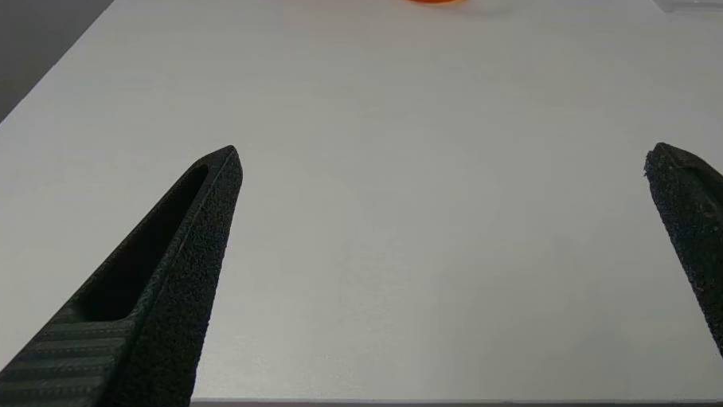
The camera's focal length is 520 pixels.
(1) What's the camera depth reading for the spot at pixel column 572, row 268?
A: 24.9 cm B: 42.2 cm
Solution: A
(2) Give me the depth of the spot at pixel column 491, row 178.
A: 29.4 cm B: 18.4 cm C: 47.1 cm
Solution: A
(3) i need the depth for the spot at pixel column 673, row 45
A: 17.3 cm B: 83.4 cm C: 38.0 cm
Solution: C
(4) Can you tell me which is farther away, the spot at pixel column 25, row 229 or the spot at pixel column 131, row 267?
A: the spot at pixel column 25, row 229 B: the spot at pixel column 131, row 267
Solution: A
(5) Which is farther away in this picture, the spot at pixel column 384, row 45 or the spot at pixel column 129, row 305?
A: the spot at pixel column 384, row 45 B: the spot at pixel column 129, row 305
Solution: A
